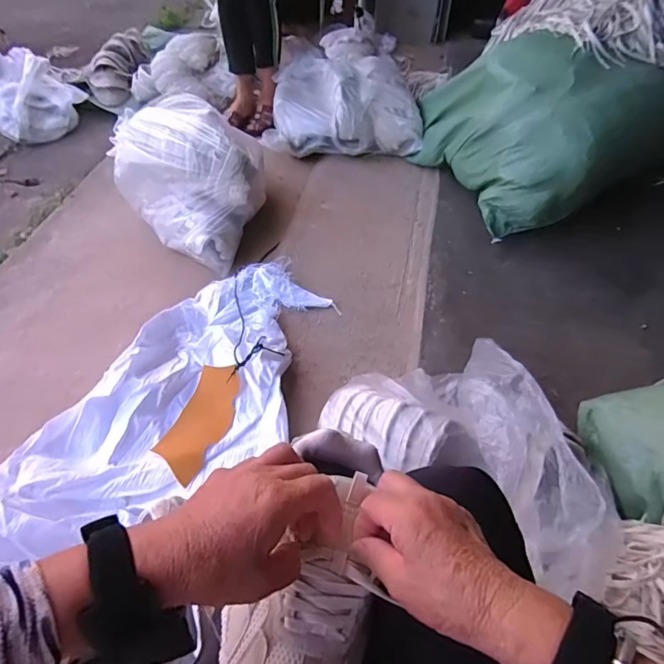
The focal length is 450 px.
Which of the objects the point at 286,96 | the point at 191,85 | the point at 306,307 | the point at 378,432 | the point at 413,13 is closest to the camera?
the point at 378,432

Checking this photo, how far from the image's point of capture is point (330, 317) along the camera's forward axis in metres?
1.089

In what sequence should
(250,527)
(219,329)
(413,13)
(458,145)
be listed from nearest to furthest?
(250,527), (219,329), (458,145), (413,13)

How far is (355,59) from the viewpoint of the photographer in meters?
1.479

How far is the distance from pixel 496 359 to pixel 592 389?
0.978 ft

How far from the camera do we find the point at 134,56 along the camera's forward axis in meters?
2.199

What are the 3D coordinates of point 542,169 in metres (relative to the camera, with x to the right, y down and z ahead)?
(0.503, -0.389, 1.069)

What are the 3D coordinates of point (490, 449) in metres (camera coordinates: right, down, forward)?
(0.239, 0.177, 0.675)

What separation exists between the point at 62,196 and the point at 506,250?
146.2cm

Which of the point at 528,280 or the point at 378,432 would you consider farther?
the point at 528,280

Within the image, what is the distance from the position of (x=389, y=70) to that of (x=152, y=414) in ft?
4.219

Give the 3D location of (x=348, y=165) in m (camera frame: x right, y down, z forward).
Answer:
(0.056, -0.561, 1.510)

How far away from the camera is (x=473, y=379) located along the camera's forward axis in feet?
2.524

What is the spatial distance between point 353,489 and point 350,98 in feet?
4.614

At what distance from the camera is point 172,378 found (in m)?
0.944

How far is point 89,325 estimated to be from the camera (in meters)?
1.108

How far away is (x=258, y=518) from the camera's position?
10.91 inches

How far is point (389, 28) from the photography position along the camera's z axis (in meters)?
2.145

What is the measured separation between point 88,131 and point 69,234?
2.449 ft

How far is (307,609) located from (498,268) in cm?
100.3

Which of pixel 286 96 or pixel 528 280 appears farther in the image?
pixel 286 96

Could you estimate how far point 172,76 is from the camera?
71.21 inches

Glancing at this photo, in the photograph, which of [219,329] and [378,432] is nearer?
[378,432]
